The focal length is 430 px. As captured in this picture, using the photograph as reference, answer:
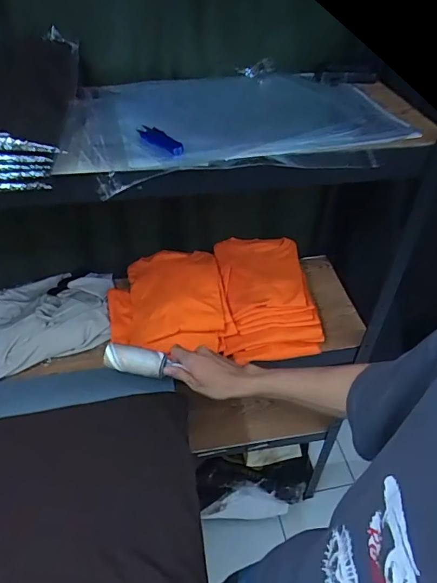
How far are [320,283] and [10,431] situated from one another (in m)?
0.759

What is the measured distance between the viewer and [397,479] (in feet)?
1.168

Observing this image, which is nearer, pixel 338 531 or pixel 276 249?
pixel 338 531

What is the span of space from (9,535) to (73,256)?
60.4cm

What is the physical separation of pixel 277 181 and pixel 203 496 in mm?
1197

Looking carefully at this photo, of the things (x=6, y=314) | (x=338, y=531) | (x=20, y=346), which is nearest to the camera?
(x=338, y=531)

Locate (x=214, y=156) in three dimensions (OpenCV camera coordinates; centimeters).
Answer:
(-0.5, -17.9, 56.1)

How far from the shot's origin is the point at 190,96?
761 mm

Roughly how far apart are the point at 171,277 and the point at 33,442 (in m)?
0.419

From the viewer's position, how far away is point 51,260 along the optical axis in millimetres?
1045

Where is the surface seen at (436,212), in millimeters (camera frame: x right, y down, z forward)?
(352, -127, 686)

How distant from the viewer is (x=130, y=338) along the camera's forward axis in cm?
90.8

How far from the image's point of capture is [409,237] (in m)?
0.706

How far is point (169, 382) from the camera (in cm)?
77.5

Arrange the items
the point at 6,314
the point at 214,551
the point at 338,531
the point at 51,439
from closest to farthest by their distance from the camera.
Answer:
the point at 338,531 < the point at 51,439 < the point at 6,314 < the point at 214,551

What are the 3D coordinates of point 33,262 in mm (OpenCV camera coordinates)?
(-452, -71, 1038)

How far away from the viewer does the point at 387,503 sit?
357 millimetres

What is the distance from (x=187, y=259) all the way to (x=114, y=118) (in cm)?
38.5

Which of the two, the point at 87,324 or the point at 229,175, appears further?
the point at 87,324

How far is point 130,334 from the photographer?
3.007 ft

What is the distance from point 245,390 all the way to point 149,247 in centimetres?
50.7

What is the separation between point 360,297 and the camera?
1050mm

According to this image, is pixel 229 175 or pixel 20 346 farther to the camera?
pixel 20 346
